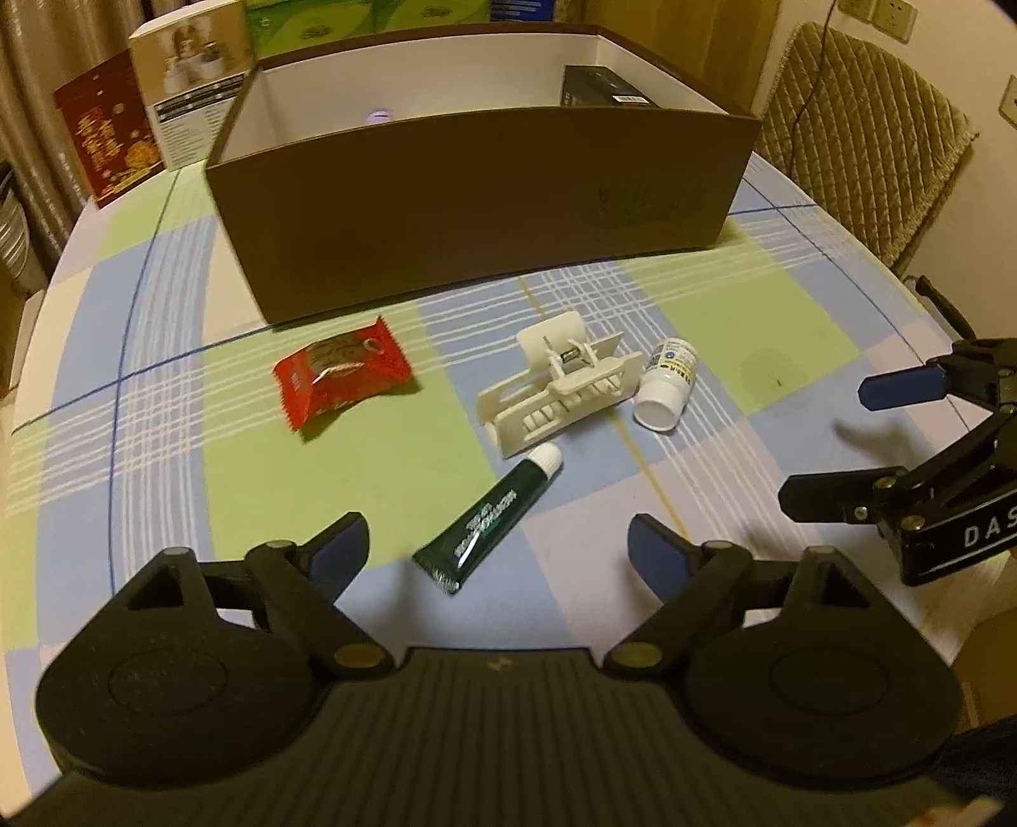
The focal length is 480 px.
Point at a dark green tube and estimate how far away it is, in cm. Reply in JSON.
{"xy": [490, 525], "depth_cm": 20.0}
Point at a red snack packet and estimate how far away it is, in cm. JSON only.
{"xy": [341, 380], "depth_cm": 23.1}
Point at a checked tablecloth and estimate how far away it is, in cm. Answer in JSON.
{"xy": [159, 484], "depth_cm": 21.1}
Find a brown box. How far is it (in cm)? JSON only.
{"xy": [484, 198], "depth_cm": 24.5}
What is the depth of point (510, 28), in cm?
34.6
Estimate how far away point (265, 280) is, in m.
0.24
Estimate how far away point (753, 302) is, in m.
0.30
